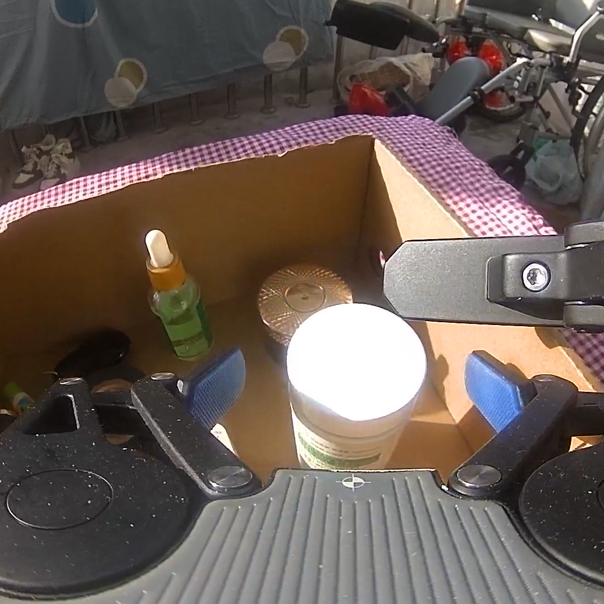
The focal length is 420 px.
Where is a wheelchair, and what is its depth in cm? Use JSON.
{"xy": [550, 32], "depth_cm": 95.9}
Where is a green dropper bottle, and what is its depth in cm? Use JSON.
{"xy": [177, 305], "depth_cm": 21.5}
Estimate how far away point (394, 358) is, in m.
0.144
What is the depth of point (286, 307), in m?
0.232
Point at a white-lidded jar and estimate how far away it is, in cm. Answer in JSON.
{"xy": [357, 369], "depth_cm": 14.0}
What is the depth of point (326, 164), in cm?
24.4
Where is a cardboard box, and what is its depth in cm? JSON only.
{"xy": [253, 201], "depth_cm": 23.7}
